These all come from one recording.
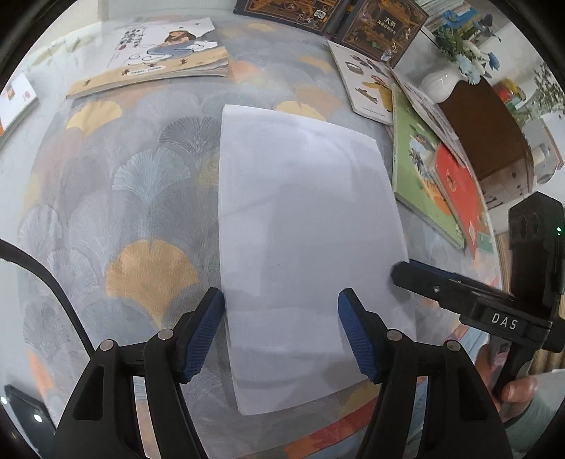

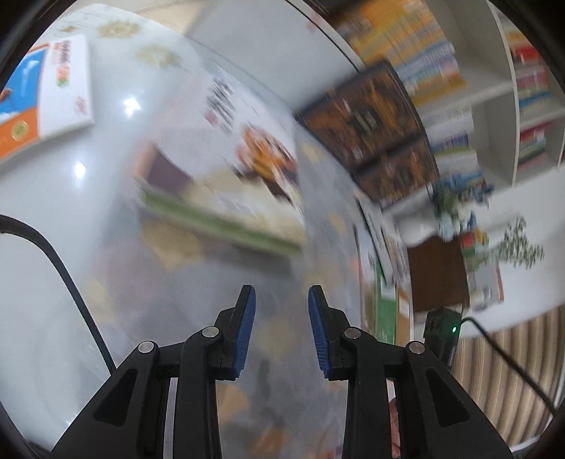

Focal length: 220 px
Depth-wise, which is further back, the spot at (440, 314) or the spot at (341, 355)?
spot at (440, 314)
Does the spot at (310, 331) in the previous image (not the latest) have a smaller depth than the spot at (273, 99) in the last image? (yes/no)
yes
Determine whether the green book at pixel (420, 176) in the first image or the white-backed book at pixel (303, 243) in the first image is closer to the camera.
white-backed book
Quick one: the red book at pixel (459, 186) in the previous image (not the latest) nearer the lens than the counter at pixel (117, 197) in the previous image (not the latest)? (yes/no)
no
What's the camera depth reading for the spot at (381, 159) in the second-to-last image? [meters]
0.199
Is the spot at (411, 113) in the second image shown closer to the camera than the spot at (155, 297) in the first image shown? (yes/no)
no
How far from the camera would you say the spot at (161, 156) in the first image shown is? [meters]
0.122
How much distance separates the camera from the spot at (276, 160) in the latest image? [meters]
0.248
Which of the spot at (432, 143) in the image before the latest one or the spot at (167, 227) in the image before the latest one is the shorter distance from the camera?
spot at (167, 227) in the image before the latest one
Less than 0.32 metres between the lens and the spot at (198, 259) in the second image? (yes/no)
yes
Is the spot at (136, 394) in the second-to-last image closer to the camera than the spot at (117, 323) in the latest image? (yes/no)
yes
